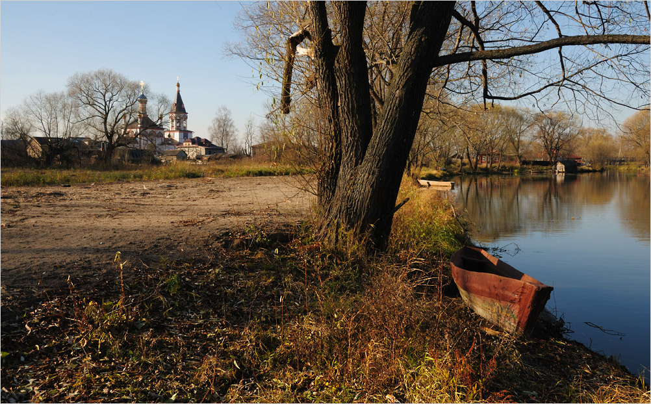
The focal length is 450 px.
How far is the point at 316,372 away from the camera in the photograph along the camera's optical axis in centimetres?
425

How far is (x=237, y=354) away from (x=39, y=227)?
480cm

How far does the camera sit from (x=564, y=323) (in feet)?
22.7

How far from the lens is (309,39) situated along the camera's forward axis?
7.74 meters

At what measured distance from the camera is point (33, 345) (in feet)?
13.1

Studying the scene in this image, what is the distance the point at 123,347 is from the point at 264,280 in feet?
6.88

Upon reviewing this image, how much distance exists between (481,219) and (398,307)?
44.7 ft

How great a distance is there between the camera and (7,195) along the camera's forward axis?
38.2ft

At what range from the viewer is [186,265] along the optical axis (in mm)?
5930

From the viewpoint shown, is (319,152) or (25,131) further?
(25,131)

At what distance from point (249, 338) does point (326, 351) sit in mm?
806

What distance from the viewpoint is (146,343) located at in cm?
427

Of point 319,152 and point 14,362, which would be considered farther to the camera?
point 319,152

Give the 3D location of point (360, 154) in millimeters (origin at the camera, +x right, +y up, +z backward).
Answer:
(553, 735, -6961)

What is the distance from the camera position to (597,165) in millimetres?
66250

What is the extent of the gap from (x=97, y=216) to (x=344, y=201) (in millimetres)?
5015

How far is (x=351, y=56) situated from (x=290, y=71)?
4.50 feet

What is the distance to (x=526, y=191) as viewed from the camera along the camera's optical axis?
3014 centimetres

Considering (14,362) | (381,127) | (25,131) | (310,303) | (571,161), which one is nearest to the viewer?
(14,362)

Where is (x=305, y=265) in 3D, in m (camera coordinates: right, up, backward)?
(-0.27, -0.88, -6.14)

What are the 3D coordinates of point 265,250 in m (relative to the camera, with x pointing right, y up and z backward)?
(-0.93, -0.75, -6.94)

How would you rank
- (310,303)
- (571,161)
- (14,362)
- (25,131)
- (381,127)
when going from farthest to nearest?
(571,161) → (25,131) → (381,127) → (310,303) → (14,362)

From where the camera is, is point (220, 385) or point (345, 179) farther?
point (345, 179)
